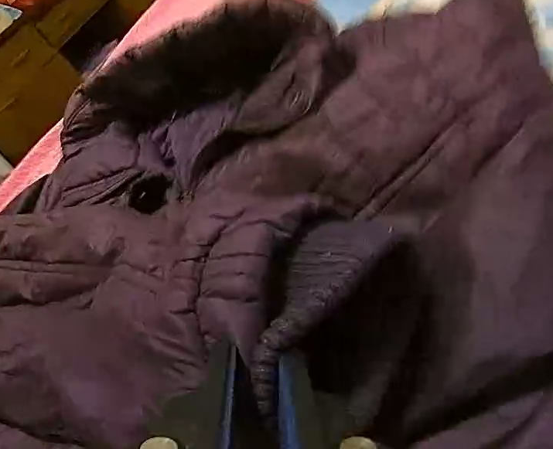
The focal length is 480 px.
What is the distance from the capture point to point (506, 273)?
132 mm

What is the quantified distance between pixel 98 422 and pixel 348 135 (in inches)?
5.91

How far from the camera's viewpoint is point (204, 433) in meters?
0.08

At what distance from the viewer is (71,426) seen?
6.70 inches

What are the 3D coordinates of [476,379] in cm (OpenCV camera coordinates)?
(5.7, 4.3, 12.2)

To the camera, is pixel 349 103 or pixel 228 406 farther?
pixel 349 103

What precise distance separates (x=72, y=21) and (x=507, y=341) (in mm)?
1904

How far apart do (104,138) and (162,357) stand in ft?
0.89

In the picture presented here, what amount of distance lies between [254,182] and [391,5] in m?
0.27

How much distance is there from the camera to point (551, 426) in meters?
0.11

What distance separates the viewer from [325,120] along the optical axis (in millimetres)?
208

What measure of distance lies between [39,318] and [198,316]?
11.6 cm

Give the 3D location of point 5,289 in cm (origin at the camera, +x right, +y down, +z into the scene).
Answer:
(-15.2, 3.6, 23.6)

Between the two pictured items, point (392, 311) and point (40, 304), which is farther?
point (40, 304)

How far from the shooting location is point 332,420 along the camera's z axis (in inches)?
3.41

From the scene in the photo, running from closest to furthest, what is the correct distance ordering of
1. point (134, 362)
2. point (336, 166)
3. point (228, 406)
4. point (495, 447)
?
1. point (228, 406)
2. point (495, 447)
3. point (134, 362)
4. point (336, 166)

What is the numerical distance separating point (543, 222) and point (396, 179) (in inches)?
2.27

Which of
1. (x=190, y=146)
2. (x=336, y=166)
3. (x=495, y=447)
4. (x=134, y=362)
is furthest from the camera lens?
(x=190, y=146)

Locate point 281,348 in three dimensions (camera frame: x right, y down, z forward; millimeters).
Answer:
(1, 29, 112)

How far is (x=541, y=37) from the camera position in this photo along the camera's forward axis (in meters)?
0.26

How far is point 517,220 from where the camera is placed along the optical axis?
139mm

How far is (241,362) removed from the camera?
4.46 inches

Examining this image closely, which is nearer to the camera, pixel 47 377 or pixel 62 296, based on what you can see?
pixel 47 377
